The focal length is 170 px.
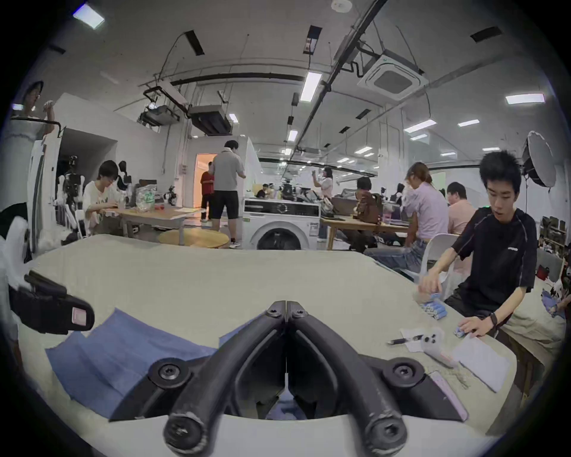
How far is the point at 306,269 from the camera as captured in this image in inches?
28.97

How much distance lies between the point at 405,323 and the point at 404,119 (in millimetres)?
7798

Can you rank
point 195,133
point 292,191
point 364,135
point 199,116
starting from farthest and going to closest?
point 364,135 > point 195,133 > point 199,116 > point 292,191

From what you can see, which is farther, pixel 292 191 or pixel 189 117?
pixel 189 117

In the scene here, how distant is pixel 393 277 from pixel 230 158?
2482 millimetres

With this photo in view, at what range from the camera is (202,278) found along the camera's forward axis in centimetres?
55.5

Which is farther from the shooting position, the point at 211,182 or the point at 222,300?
the point at 211,182

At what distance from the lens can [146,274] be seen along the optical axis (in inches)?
19.12

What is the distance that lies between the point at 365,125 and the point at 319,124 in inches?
109.38

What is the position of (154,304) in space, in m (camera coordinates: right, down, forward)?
(-0.365, 0.211, 0.347)

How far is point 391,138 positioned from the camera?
199.22 inches

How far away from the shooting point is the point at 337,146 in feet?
25.470

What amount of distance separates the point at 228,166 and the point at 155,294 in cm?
230.0

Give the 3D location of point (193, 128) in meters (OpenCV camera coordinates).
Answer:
(-3.558, -3.858, 5.152)

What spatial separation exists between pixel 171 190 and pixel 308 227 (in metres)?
3.363

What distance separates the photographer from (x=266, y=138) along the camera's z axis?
7358 millimetres

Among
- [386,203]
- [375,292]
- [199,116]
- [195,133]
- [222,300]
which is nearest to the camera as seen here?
[222,300]

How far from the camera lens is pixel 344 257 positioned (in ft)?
3.064

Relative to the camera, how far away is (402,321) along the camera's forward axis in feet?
1.182

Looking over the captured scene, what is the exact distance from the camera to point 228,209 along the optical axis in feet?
8.363

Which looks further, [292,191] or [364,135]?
[364,135]

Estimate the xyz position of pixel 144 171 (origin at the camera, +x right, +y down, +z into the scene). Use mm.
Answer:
(-4437, -1802, 3903)

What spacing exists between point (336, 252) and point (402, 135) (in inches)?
271.32
